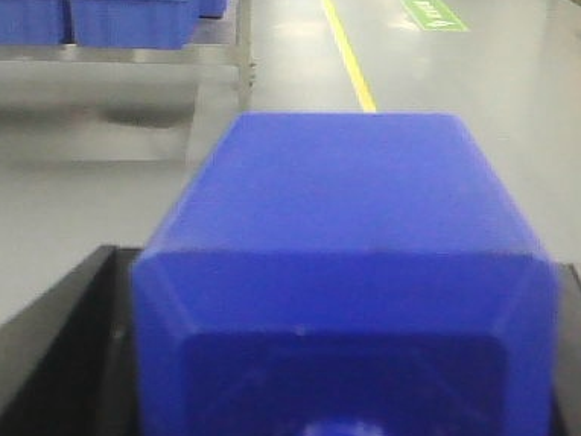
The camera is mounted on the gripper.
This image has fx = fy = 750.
Which one is closer up, the surface at x=534, y=108 or the surface at x=315, y=152?
1: the surface at x=534, y=108
2: the surface at x=315, y=152
Answer: 2
Which one is closer up, the surface at x=402, y=245 or the surface at x=169, y=46?
1: the surface at x=402, y=245
2: the surface at x=169, y=46
Answer: 1
Which one is closer up, the surface at x=203, y=271 or the surface at x=326, y=78?
1: the surface at x=326, y=78
2: the surface at x=203, y=271
Answer: 2
